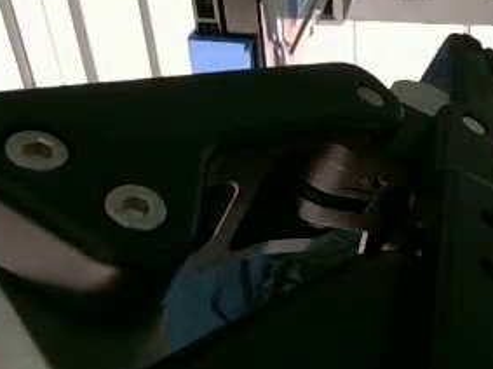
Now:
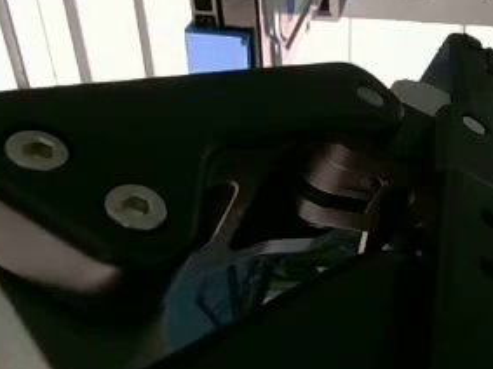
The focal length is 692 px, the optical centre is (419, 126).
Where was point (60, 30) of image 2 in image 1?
[68, 41]
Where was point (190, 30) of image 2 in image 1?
[194, 37]
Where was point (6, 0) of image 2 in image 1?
[14, 13]
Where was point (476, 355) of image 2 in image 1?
on the gripper
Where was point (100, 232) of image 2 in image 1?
on the gripper
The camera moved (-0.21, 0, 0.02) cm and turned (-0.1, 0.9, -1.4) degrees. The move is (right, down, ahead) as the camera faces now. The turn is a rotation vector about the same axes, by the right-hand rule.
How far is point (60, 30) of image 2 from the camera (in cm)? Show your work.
Same point in image 1: (68, 41)
Lens distortion: small
With the camera's turn undone = (68, 41) rotated by (0.1, -0.9, 1.4) degrees = (56, 30)
Shift in x = 56 - 60 = -4 px, too small to triangulate
Estimated depth ~ 39.0 cm
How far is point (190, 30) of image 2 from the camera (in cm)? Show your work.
Same point in image 1: (194, 37)
Lens distortion: small
With the camera's turn undone = (194, 37) rotated by (0.1, -0.9, 1.4) degrees = (184, 30)
Shift in x = 184 - 190 = -6 px, too small to triangulate
Estimated depth ~ 21.5 cm
